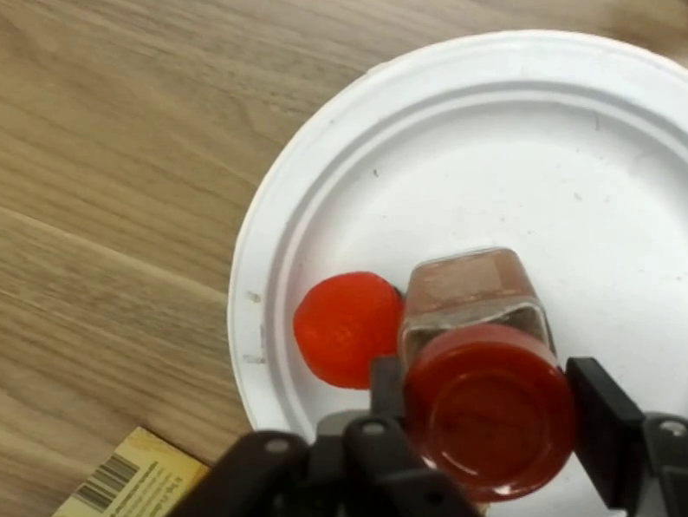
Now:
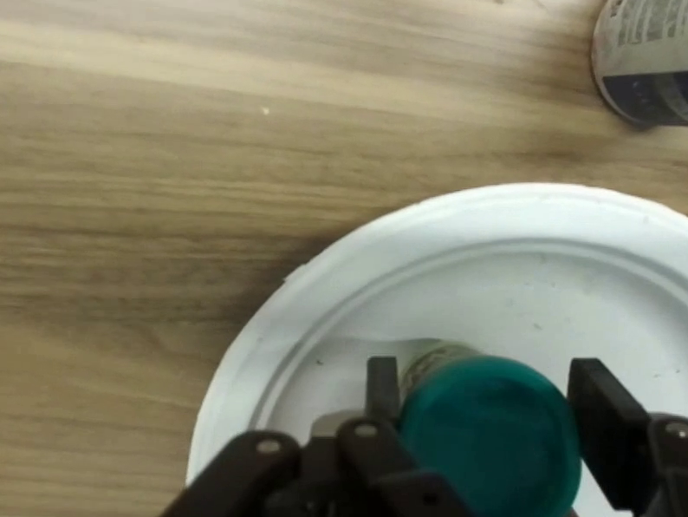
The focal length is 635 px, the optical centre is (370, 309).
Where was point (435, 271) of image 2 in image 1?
[497, 111]
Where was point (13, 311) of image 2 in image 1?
[145, 59]
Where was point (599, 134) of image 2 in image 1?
[682, 27]
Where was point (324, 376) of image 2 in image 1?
[377, 188]
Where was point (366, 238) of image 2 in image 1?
[439, 53]
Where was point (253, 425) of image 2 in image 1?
[305, 205]
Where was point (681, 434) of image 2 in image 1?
on the gripper
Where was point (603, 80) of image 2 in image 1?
out of view
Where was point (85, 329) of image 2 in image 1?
[195, 90]
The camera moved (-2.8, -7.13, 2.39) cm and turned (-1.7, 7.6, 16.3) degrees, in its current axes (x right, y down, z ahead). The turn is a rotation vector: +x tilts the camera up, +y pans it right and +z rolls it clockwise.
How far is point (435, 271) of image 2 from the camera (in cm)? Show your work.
In image 1: (497, 111)
Lens distortion: small
Corrected for the turn = (497, 111) rotated by (1.7, -7.6, -16.3) degrees = (350, 77)
Shift in y = 77 − 271 = -194 px
Pixels from centre = 77 − 309 = -232 px
Depth = (focal length × move down − pixels from centre × move ahead) ÷ shift = (635 × (-7.13) − (-232) × 2.39) ÷ (-194) = (-4527.55 − (-554.48)) ÷ (-194) = -3973.07 ÷ (-194) = 20.5 cm
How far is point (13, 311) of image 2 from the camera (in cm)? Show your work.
In image 1: (145, 59)
Lens distortion: small
Corrected for the turn = (145, 59) rotated by (1.7, -7.6, -16.3) degrees = (-28, 112)
Shift in y = 112 − 311 = -199 px
Pixels from centre = 112 − 309 = -197 px
Depth = (focal length × move down − pixels from centre × move ahead) ÷ shift = (635 × (-7.13) − (-197) × 2.39) ÷ (-199) = (-4527.55 − (-470.83)) ÷ (-199) = -4056.72 ÷ (-199) = 20.4 cm
